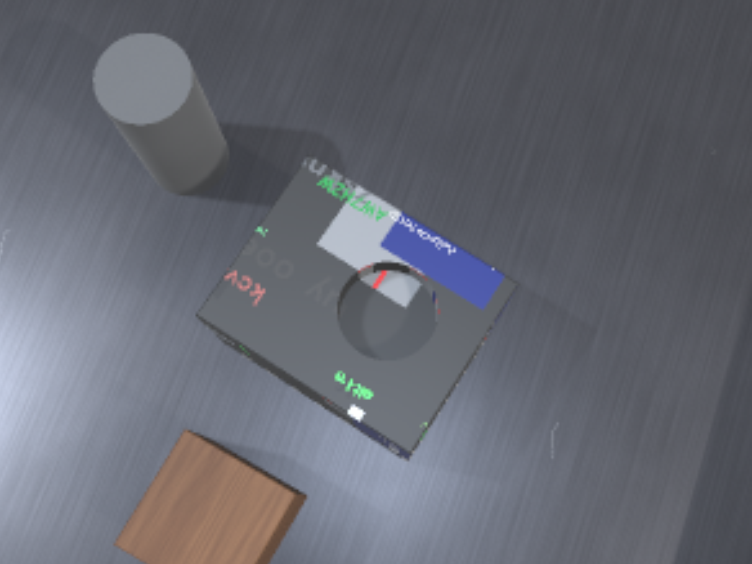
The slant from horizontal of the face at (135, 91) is 0°.
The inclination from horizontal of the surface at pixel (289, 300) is 0°.
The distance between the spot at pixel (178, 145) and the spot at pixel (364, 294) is 7.7 centimetres.
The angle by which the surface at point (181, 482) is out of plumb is 90°.
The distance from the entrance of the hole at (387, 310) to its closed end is 1.1 centimetres.
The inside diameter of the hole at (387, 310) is 3.1 centimetres.
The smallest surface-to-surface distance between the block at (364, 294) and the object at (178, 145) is 3.6 centimetres.
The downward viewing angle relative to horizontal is 75°.
